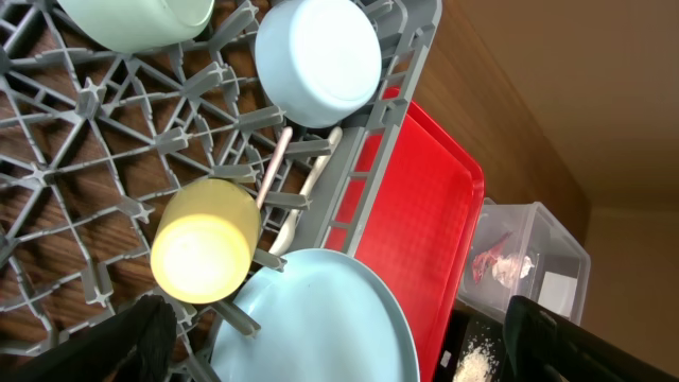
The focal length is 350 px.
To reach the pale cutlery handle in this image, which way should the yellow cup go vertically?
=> up
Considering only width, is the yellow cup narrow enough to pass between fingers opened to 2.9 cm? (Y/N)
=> N.
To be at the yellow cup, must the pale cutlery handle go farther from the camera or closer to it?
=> closer
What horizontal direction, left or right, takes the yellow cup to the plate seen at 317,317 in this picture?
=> right
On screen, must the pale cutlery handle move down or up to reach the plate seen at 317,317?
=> down
